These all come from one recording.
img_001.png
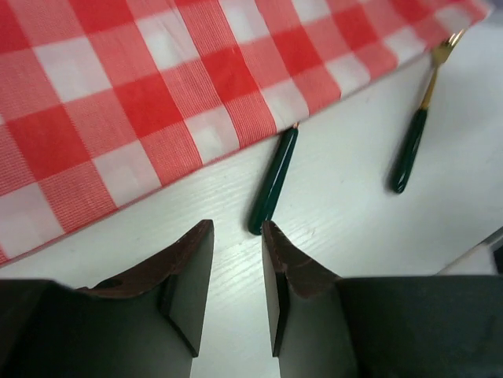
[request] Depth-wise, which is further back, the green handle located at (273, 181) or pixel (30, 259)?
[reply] The green handle located at (273, 181)
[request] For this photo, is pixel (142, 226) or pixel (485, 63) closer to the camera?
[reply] Pixel (142, 226)
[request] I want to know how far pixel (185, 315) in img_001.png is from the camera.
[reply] Around 9.4 cm
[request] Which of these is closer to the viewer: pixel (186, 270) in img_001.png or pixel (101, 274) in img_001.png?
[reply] Pixel (186, 270) in img_001.png
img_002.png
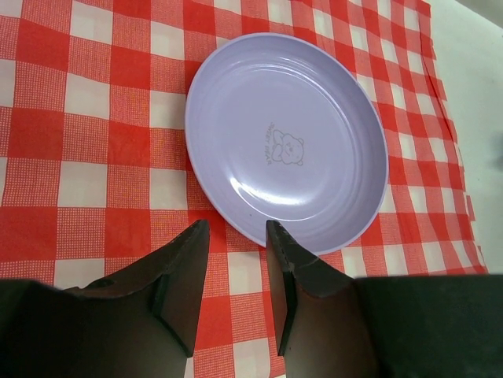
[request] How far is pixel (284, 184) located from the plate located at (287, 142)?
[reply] Around 4.1 cm
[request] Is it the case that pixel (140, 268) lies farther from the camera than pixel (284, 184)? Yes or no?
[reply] No
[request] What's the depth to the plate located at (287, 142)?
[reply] Around 28.2 cm
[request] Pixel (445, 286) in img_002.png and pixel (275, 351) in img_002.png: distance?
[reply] Around 22.5 cm
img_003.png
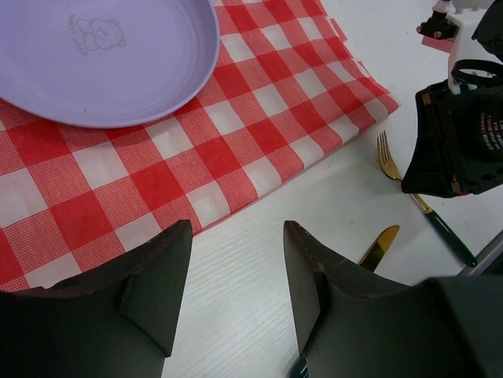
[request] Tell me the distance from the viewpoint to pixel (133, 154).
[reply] Around 23.7 cm
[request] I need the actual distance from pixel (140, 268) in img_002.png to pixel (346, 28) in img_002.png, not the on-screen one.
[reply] Around 36.9 cm
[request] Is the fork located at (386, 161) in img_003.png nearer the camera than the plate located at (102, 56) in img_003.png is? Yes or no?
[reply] No
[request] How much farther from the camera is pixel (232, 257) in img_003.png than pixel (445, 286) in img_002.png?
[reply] 21.7 cm
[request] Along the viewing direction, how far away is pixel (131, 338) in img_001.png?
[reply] Around 5.6 cm
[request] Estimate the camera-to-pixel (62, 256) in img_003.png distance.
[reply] Around 19.8 cm
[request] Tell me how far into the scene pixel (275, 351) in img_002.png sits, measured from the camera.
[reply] Around 23.0 cm
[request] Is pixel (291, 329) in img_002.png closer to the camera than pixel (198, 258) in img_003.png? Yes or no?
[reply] Yes
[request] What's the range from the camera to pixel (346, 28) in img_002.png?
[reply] Around 35.4 cm
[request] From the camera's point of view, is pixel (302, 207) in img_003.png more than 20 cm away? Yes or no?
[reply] Yes
